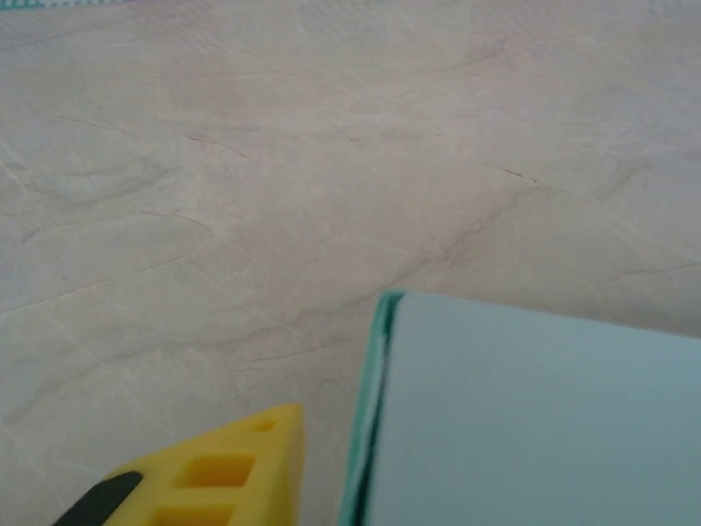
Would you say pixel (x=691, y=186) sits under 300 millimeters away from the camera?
Yes
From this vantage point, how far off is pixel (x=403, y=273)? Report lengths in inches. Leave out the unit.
7.7
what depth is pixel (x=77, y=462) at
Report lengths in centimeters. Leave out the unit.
15.7
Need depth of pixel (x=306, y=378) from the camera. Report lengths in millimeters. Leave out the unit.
170
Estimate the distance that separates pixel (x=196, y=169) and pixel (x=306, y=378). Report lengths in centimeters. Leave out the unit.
14.6
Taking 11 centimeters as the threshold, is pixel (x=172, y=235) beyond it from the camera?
Yes
